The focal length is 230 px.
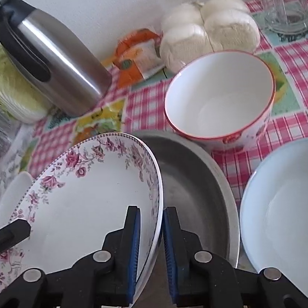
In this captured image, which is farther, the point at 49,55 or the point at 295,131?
the point at 49,55

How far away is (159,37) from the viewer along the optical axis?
39.3cm

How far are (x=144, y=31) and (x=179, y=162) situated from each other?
1.049 feet

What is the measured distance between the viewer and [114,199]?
0.188 meters

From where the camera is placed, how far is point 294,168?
0.513 feet

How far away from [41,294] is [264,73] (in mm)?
234

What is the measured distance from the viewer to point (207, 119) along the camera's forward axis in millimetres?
262

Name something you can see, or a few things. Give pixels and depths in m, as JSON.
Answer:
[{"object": "plate", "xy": [84, 206], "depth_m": 0.202}, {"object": "pan", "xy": [198, 187], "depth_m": 0.182}, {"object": "red rimmed bowl", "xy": [220, 99], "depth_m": 0.262}]

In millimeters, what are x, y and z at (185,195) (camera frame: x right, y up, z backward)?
(28, -36, -195)

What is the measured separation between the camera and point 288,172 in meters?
0.158

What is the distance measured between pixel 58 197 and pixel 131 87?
242 mm

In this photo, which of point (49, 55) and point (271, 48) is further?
point (49, 55)

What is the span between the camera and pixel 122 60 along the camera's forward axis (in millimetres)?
367

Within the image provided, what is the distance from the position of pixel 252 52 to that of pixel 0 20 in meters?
0.381

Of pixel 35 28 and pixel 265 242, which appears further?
pixel 35 28

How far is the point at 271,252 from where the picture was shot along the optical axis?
14.4cm

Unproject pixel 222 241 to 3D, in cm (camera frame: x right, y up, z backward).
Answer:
(4.7, -6.0, -14.2)

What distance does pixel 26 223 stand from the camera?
17.7 cm
